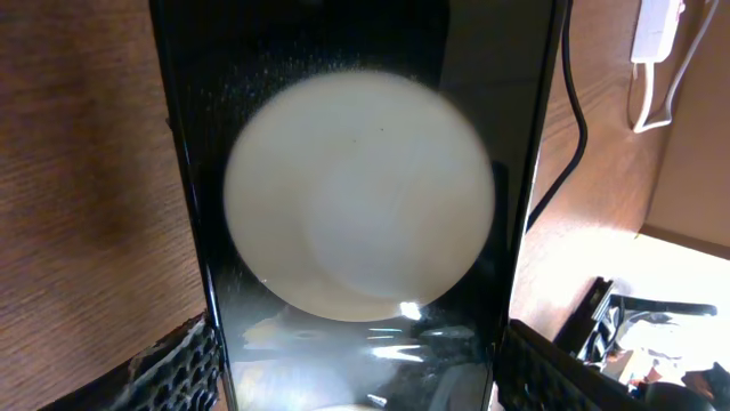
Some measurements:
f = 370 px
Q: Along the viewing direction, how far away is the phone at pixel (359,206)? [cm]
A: 7.5
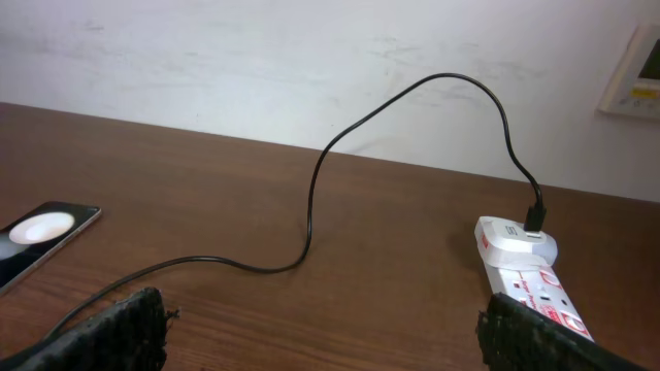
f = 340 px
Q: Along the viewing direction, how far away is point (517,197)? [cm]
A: 53.8
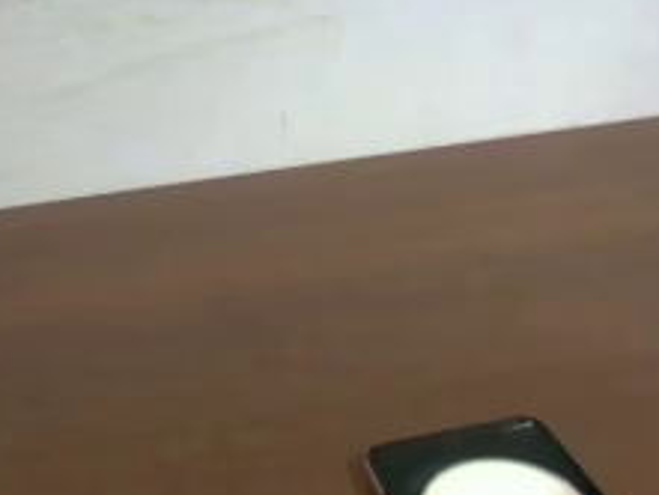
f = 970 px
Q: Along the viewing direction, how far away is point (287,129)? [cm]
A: 62.1
